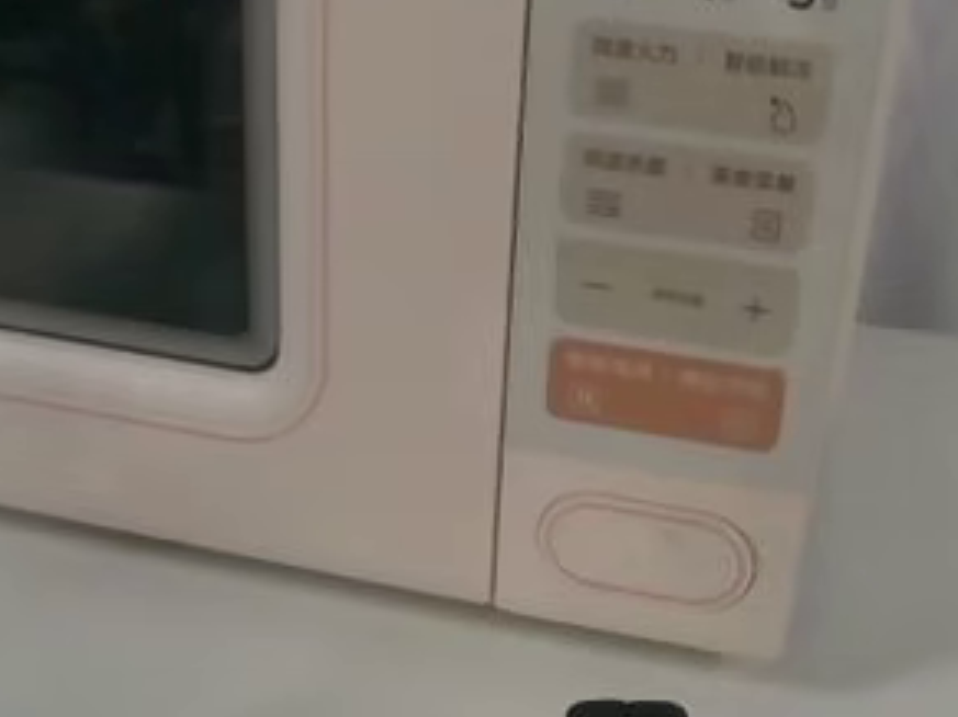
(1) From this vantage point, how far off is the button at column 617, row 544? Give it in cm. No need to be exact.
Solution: around 34 cm
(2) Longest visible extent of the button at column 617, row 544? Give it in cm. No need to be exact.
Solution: around 6 cm
